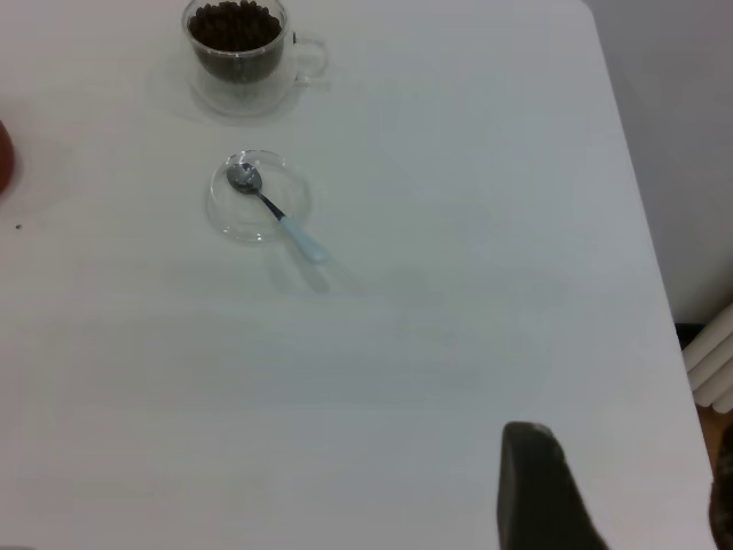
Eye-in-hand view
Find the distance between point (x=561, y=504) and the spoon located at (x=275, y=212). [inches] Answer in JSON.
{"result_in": 19.1}

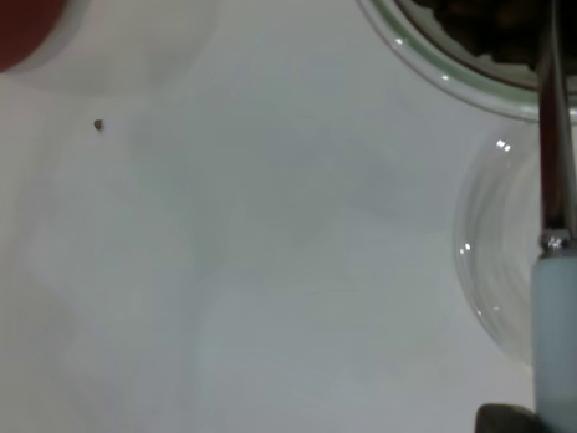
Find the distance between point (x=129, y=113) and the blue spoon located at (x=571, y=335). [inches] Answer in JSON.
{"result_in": 7.5}

